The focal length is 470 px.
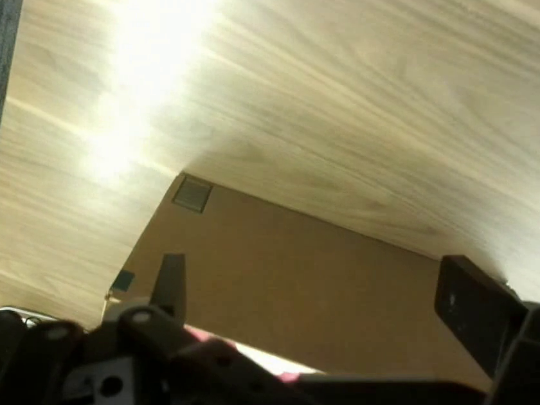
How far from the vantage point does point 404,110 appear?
0.558 m

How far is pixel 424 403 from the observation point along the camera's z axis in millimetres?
93

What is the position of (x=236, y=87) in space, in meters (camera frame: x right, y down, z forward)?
(-0.040, -0.136, 0.557)

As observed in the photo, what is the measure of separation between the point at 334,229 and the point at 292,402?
53.7 centimetres

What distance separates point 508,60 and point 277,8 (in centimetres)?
25.1

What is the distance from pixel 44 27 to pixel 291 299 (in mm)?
428

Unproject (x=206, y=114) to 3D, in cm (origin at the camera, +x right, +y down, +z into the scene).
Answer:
(-7.8, -10.9, 57.4)

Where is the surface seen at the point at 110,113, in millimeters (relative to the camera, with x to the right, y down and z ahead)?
(-203, -113, 583)

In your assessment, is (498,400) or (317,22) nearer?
(498,400)

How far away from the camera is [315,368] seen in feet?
1.265

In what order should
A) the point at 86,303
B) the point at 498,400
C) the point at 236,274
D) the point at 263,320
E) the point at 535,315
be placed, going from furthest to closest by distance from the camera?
1. the point at 86,303
2. the point at 236,274
3. the point at 263,320
4. the point at 535,315
5. the point at 498,400

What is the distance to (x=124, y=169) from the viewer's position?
0.617 meters

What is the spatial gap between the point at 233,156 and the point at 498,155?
1.017 feet

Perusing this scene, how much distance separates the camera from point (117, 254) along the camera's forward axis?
2.224ft

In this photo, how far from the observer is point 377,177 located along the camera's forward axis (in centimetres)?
59.8

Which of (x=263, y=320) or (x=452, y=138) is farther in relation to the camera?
(x=452, y=138)

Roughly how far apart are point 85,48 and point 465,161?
18.56 inches

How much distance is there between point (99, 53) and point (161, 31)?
0.083 meters

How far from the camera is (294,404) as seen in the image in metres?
0.079

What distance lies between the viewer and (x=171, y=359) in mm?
92

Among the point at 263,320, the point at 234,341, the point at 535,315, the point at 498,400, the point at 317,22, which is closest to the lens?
the point at 498,400

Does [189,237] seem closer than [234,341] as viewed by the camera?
No

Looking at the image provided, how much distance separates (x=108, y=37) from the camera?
21.32 inches
